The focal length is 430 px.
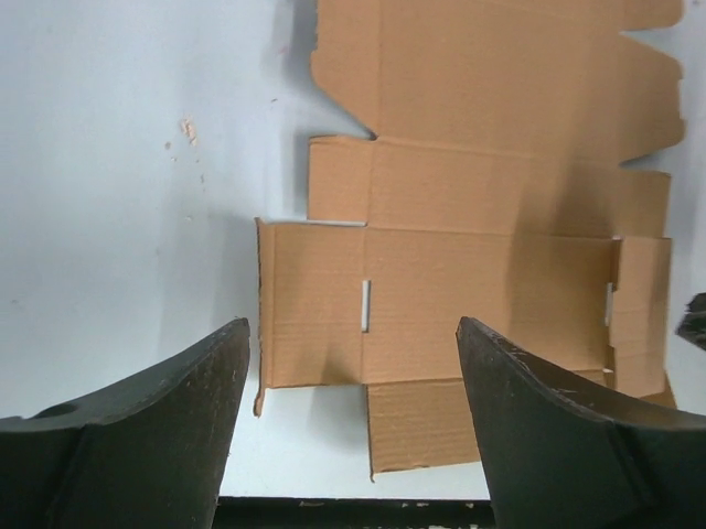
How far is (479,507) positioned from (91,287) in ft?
0.852

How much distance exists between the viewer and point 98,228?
0.673ft

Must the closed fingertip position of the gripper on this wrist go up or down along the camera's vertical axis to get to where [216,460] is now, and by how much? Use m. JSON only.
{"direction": "down", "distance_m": 0.035}

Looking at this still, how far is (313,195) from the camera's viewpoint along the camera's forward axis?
0.715ft

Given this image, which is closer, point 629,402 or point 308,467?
point 629,402

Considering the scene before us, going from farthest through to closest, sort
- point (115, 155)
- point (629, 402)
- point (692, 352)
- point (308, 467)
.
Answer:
point (692, 352)
point (308, 467)
point (115, 155)
point (629, 402)

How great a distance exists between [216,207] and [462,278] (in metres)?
0.143

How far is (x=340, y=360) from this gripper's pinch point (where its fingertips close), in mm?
90

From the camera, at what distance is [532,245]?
0.264 metres

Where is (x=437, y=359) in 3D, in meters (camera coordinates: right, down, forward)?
(0.049, 0.053, 0.250)

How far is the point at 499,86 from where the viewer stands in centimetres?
25.4

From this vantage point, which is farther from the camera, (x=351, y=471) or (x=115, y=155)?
(x=351, y=471)

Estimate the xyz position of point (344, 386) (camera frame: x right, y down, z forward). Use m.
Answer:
(-0.005, 0.066, 0.242)

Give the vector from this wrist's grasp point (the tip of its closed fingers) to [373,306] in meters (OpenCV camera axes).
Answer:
(0.013, 0.003, 0.087)

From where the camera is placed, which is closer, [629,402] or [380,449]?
[629,402]

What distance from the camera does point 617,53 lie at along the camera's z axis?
0.277m

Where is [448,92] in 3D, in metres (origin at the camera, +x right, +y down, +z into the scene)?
(0.055, -0.102, 0.245)

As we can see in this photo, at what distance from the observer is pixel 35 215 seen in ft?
0.648

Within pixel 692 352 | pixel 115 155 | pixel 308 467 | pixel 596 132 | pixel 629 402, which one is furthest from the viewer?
pixel 692 352

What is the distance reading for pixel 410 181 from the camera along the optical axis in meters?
0.239

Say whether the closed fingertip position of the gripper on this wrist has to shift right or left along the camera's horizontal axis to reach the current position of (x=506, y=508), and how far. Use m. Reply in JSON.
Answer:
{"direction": "right", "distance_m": 0.040}

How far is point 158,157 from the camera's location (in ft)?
0.690

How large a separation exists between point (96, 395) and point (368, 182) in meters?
0.173

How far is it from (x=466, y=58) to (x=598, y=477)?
24.2 cm

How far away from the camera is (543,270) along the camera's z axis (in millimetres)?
267

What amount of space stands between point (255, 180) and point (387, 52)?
0.102m

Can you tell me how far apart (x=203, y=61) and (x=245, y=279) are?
4.42 inches
